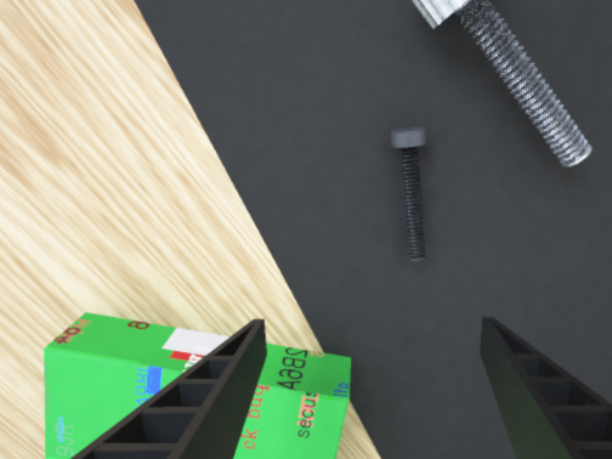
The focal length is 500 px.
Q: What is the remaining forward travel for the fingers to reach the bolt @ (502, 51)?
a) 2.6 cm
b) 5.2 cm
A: a) 2.6 cm
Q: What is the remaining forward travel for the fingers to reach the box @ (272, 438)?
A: 1.6 cm
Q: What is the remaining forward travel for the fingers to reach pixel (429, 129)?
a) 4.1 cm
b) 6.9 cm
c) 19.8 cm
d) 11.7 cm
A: a) 4.1 cm
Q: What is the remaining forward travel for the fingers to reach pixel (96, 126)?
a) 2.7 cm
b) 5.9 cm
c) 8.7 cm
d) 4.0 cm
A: d) 4.0 cm
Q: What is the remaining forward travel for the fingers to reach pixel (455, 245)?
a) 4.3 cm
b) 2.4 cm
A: a) 4.3 cm
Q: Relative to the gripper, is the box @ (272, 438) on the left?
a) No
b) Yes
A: b) Yes
